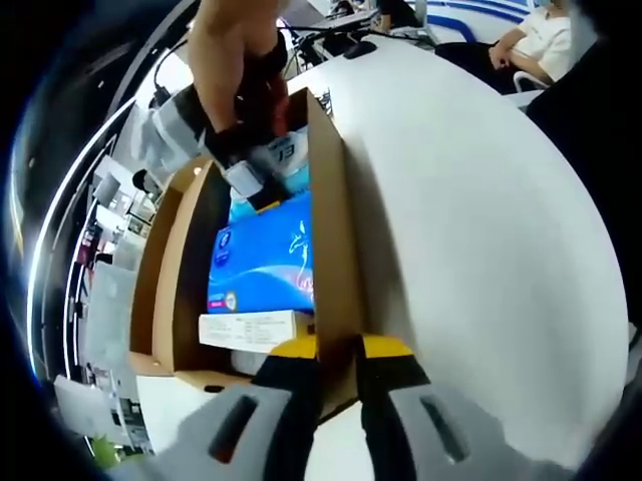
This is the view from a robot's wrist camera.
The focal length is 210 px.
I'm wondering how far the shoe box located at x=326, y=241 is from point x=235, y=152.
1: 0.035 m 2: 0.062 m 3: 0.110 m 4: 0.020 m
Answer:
3: 0.110 m
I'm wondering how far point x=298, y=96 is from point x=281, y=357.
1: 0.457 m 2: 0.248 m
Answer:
2: 0.248 m
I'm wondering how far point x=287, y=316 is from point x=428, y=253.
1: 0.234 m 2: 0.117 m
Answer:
2: 0.117 m
